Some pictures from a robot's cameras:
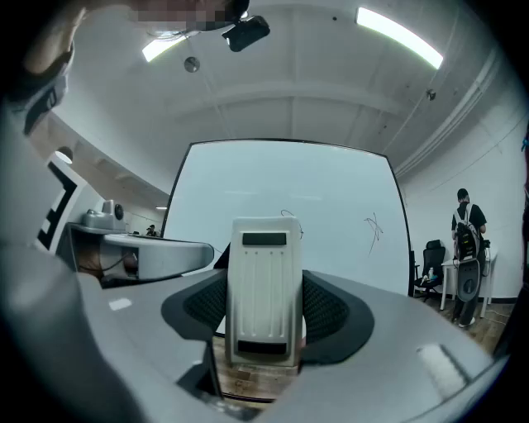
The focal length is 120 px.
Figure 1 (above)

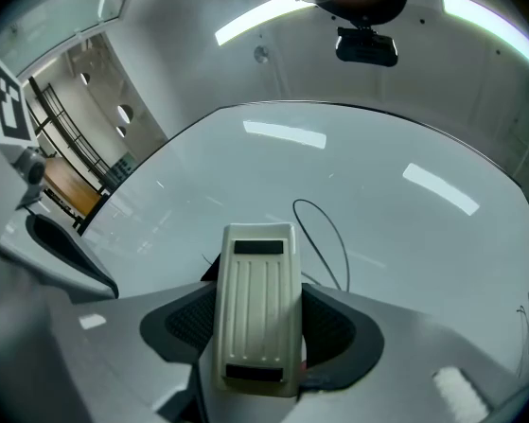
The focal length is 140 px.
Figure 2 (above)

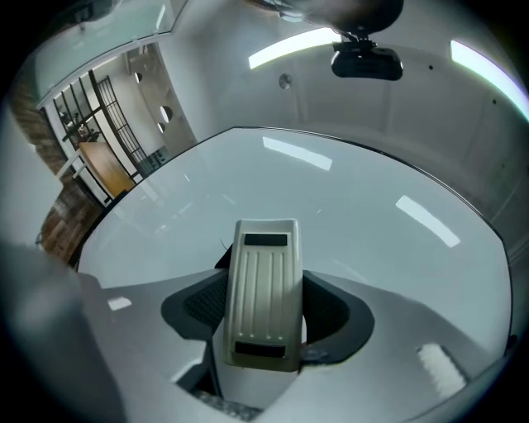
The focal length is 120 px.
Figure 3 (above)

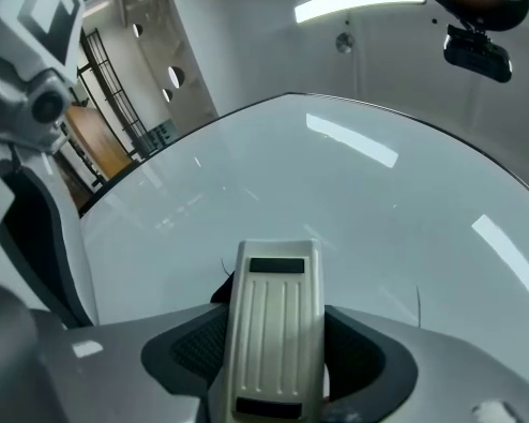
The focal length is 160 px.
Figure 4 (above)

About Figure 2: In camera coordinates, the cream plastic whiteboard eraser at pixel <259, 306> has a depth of 83mm.
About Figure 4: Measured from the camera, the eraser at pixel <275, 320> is 71mm away.
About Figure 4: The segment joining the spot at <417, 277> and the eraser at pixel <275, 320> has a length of 127mm.
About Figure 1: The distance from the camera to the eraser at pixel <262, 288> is 75mm.
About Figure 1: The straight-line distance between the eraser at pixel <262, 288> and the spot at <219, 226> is 512mm.
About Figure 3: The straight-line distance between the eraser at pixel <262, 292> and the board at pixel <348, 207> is 172mm.
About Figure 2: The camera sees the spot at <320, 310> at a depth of 71mm.
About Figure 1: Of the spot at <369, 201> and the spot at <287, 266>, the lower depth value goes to the spot at <287, 266>.
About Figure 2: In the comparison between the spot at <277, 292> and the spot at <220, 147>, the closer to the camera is the spot at <277, 292>.
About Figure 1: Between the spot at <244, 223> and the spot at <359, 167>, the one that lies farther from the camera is the spot at <359, 167>.
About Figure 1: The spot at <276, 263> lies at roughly 82mm from the camera.
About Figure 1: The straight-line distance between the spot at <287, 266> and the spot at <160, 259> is 91mm.
